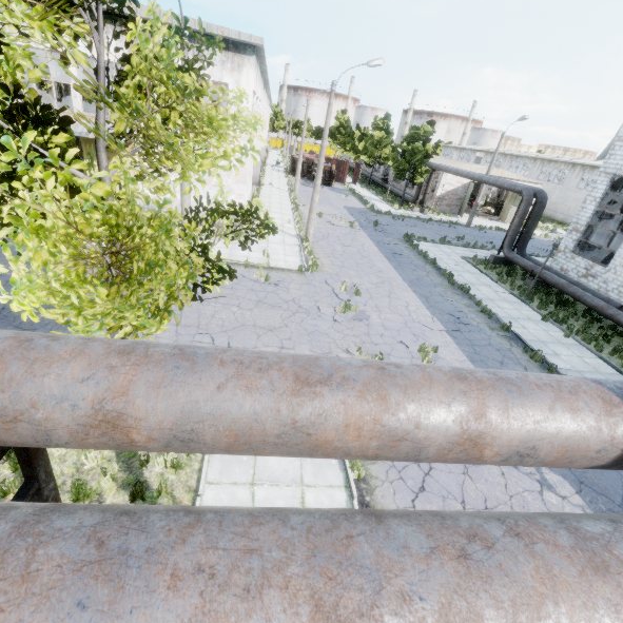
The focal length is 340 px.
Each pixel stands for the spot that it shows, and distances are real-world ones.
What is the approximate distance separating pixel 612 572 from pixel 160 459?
7.25 meters

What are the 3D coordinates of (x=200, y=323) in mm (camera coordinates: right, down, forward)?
(-3899, 392, 11732)

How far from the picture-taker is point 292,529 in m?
1.12

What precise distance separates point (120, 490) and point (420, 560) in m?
7.09

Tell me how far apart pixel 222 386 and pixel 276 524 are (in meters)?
0.72

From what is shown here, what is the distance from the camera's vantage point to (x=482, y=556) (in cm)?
114

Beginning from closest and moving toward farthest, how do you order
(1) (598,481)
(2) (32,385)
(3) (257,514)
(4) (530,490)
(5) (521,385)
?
(3) (257,514), (2) (32,385), (5) (521,385), (4) (530,490), (1) (598,481)

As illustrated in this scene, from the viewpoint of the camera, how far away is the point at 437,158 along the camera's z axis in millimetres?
48975

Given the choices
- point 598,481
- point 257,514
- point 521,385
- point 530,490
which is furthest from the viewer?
point 598,481

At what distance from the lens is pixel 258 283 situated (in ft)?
50.4

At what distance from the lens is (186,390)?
5.39 feet

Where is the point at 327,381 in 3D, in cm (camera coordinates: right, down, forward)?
(8, 37, 181)

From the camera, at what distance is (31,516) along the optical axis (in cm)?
104

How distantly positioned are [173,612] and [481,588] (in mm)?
902

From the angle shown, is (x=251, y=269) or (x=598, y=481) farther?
(x=251, y=269)

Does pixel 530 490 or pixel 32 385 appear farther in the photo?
pixel 530 490

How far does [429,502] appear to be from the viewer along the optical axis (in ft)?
24.0

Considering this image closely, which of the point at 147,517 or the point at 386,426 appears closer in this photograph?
the point at 147,517

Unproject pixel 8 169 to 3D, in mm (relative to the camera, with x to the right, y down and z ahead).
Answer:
(-2347, -1105, 2528)

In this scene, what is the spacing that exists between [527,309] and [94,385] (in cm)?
2050

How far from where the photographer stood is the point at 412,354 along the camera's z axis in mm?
12254

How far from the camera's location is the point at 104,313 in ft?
11.6

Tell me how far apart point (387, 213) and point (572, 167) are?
33978 millimetres
